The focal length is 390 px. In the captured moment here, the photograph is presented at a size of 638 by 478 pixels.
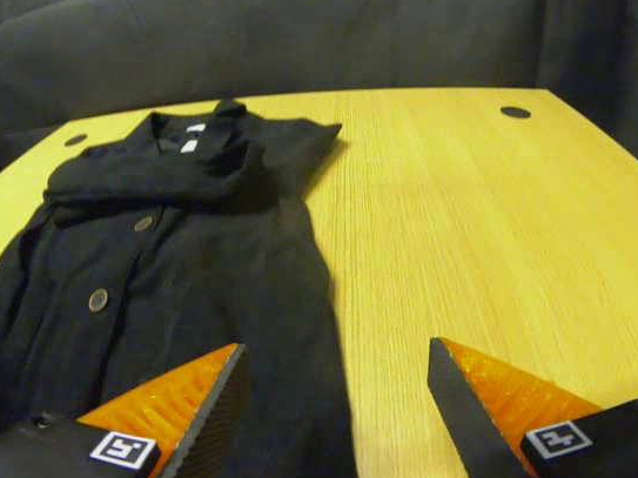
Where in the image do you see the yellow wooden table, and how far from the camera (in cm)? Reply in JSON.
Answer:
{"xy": [522, 230], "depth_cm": 32.5}

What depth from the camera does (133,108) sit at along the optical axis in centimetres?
79.2

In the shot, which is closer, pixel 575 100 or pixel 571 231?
pixel 571 231

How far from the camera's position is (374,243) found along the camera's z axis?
331 mm

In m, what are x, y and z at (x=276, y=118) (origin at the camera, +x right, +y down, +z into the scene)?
(-0.071, -0.230, 0.617)

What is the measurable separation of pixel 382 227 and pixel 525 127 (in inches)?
14.21

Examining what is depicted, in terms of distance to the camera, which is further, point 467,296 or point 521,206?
point 521,206

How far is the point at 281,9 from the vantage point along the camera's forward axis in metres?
0.63

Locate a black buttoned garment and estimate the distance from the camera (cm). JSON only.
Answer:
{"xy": [169, 280], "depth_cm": 29.2}

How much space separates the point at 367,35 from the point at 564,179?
50.3 centimetres

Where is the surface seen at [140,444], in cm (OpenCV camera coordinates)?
(-4.1, 5.5, 7.0)

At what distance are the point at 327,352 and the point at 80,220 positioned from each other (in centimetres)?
31.3

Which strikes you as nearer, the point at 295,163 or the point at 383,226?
the point at 383,226

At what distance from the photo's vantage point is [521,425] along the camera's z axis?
80mm

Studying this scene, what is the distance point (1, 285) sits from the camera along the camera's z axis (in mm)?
274

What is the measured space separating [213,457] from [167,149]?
21.60 inches

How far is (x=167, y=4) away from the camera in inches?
24.41

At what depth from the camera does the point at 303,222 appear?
0.34 m

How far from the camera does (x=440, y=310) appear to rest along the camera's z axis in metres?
0.26
